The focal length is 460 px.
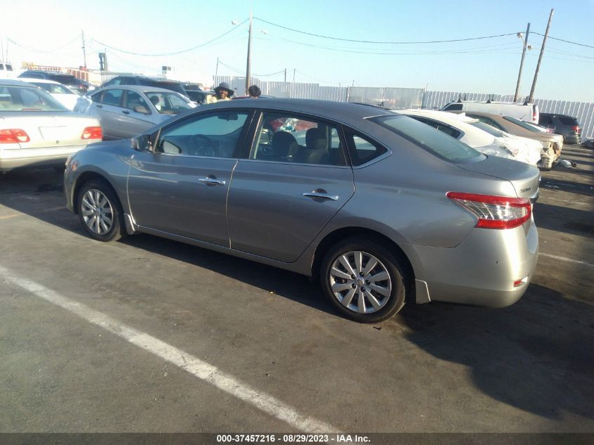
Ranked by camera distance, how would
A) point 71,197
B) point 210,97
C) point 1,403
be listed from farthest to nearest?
point 210,97, point 71,197, point 1,403

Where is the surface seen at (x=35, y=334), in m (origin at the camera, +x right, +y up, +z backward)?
(-1.84, -0.79, -3.24)

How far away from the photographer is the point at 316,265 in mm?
3836

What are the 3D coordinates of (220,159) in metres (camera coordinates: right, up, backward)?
(-0.69, 0.56, -4.17)

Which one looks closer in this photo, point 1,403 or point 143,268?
point 1,403

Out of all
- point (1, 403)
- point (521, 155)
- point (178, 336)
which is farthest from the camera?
point (521, 155)

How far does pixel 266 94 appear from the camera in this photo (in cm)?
3500

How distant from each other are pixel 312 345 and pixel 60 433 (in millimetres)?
1647

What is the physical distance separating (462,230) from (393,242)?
1.67 ft

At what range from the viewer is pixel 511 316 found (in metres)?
3.92

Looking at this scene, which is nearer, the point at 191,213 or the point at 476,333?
the point at 476,333

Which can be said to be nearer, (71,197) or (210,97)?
(71,197)

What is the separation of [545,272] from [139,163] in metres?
4.44

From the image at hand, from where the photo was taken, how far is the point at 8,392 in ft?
8.70

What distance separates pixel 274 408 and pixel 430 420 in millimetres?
889

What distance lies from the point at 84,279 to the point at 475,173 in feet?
11.2

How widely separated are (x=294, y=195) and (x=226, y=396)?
1630 millimetres

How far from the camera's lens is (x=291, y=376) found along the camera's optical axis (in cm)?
295

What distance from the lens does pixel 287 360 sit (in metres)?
3.12

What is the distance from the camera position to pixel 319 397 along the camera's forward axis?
109 inches

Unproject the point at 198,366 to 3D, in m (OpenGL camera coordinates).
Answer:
(-0.64, -0.94, -3.00)

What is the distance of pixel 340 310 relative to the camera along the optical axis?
3737 millimetres

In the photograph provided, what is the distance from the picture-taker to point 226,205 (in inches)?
159
